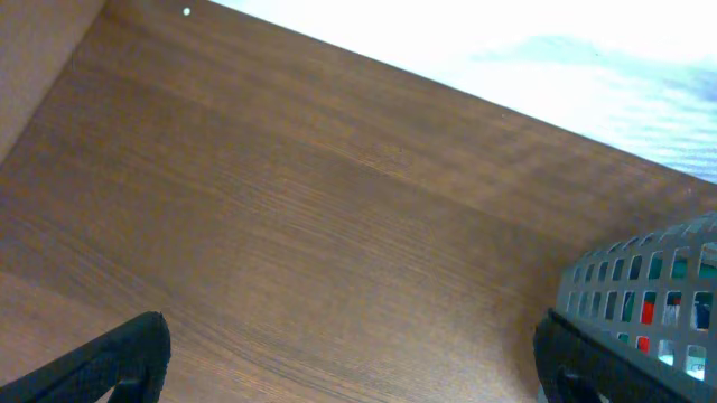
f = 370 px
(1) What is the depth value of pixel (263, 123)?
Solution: I'd estimate 47.8 cm.
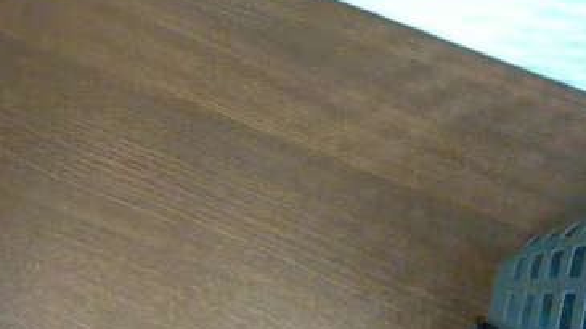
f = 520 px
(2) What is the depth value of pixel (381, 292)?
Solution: I'd estimate 45.9 cm.
